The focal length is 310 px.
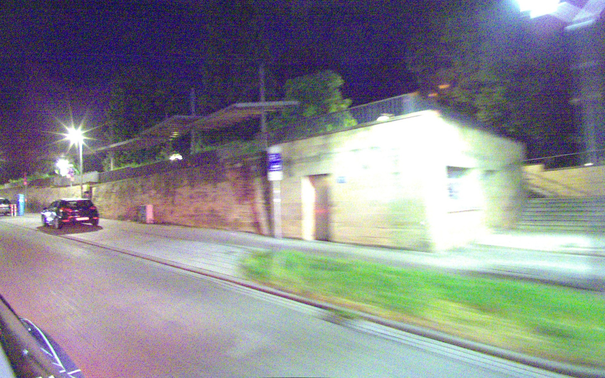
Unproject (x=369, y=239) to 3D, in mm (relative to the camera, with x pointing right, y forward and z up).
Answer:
(2070, 9068, -1458)

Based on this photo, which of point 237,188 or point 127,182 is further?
point 127,182

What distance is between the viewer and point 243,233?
12.5m

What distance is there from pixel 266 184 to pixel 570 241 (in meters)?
9.33

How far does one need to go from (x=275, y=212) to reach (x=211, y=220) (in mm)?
4006

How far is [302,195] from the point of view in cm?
1070

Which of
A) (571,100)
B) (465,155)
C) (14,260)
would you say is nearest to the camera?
(14,260)

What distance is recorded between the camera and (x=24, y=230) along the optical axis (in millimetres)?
16069

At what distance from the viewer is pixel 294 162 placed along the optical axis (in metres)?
11.0

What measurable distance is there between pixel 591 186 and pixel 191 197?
1918cm

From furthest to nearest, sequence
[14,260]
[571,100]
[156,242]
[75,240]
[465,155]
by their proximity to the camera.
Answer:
[571,100] > [75,240] > [156,242] > [465,155] > [14,260]

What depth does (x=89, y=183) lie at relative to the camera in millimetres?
23992

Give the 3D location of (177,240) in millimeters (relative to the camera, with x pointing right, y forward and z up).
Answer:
(-4097, 10679, -1751)

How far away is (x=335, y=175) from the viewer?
989 centimetres

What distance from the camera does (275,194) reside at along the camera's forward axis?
37.6 ft

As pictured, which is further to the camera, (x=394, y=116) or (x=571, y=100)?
(x=571, y=100)

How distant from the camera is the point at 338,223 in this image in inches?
383

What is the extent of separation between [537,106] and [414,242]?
16.7 meters

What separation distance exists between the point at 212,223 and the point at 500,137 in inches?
476

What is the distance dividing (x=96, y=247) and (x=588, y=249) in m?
13.5

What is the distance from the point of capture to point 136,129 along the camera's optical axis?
4162 cm

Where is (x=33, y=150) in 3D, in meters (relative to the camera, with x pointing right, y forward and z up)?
(-41.14, 48.89, 5.66)

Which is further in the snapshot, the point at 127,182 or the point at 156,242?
the point at 127,182
